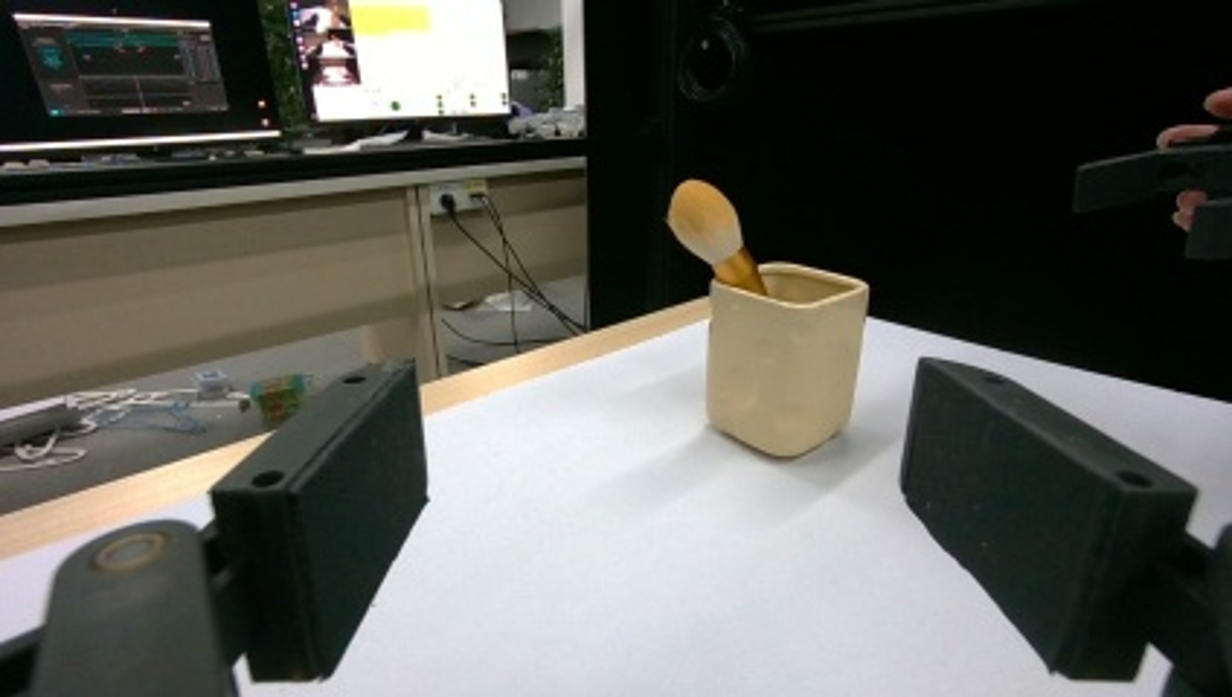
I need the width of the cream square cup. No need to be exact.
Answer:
10 cm
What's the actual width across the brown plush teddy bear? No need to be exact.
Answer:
not in view
